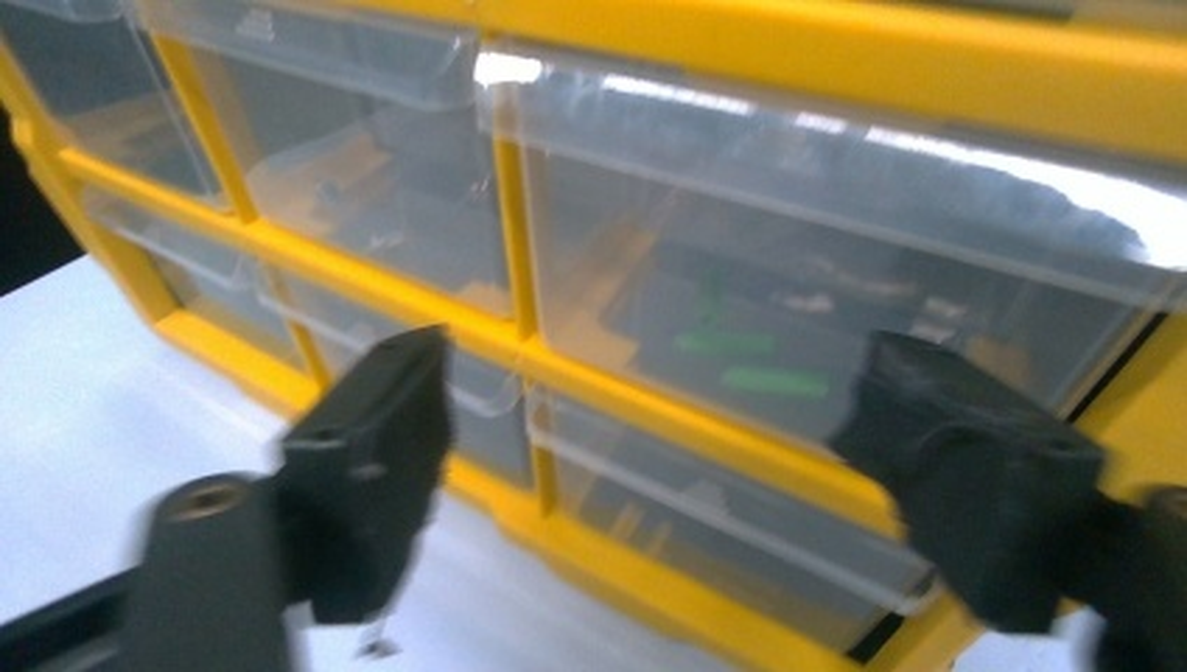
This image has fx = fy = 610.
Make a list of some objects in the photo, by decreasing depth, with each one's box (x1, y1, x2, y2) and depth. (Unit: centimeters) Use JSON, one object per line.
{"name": "clear plastic drawer", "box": [84, 190, 300, 364], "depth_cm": 23.5}
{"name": "clear plastic drawer", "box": [260, 274, 532, 487], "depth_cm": 22.0}
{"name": "clear plastic drawer", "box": [0, 0, 224, 204], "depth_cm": 21.2}
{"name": "clear plastic drawer", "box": [529, 392, 932, 650], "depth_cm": 16.8}
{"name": "clear plastic drawer", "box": [140, 0, 510, 316], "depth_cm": 16.0}
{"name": "green plastic part", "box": [675, 330, 775, 356], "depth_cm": 14.0}
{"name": "green plastic part", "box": [722, 367, 829, 400], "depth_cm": 13.9}
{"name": "yellow drawer cabinet", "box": [0, 0, 1187, 669], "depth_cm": 12.8}
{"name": "clear plastic drawer", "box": [476, 45, 1187, 442], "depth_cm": 12.1}

